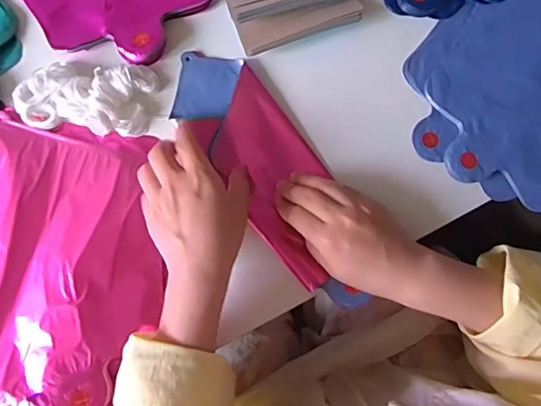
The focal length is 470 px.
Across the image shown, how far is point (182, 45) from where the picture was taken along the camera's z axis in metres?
0.458

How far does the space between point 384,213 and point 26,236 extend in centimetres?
31.7

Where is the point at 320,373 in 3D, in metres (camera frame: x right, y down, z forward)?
(0.058, 0.195, 0.538)

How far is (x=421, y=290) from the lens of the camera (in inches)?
14.75

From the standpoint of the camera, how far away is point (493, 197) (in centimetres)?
42.9

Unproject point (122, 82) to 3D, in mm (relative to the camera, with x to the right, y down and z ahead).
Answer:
(-135, -111, 434)

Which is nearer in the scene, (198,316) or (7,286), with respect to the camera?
(198,316)

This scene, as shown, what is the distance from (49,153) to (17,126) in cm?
3.9

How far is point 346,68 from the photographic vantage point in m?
0.444

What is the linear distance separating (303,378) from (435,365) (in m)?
0.156

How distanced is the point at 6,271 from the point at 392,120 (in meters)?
0.375

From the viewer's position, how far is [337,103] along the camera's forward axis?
443mm

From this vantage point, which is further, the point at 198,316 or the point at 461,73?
the point at 461,73

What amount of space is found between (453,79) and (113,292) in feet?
1.201

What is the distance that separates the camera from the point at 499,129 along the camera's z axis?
0.421 metres

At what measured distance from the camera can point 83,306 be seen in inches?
16.27

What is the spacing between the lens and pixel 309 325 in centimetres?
62.8

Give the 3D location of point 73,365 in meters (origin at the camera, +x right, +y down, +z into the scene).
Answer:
(-0.164, 0.135, 0.404)

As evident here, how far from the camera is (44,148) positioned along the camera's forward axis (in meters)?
0.440

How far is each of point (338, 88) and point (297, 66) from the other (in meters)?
0.045
